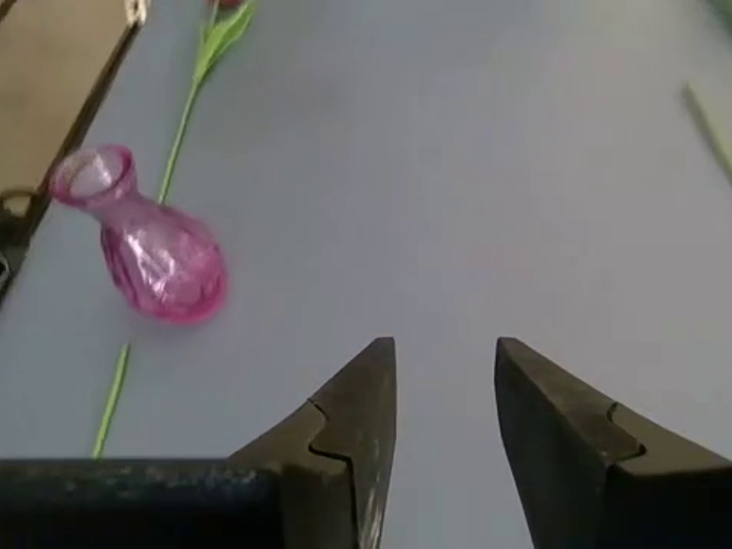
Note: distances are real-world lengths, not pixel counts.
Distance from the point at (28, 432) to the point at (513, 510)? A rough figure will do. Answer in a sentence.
Between the point at (513, 510) and the point at (28, 432), the distance is 27 centimetres.
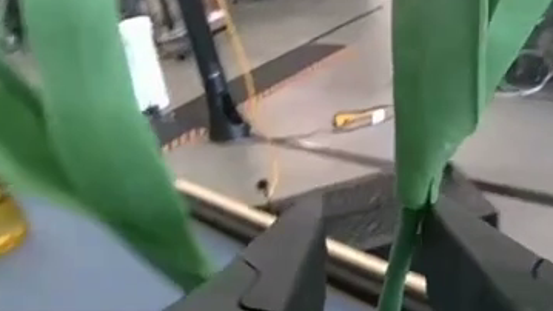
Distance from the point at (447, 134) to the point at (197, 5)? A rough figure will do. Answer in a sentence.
Between the point at (197, 5) and the point at (447, 134), the distance is 278 centimetres.
